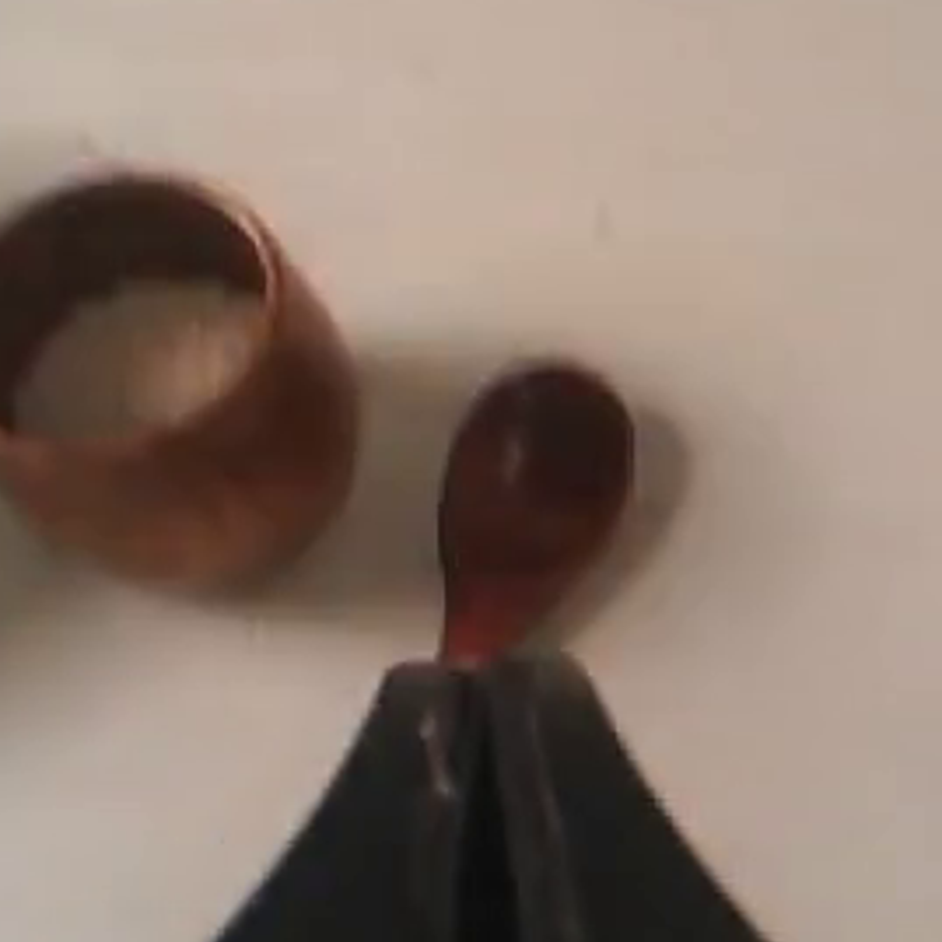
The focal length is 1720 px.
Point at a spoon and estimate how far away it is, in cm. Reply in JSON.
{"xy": [541, 474], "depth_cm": 36.1}
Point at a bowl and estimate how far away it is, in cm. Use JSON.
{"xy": [211, 499], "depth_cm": 31.9}
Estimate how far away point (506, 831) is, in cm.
9.3
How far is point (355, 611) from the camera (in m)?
0.362
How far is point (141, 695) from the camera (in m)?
0.358
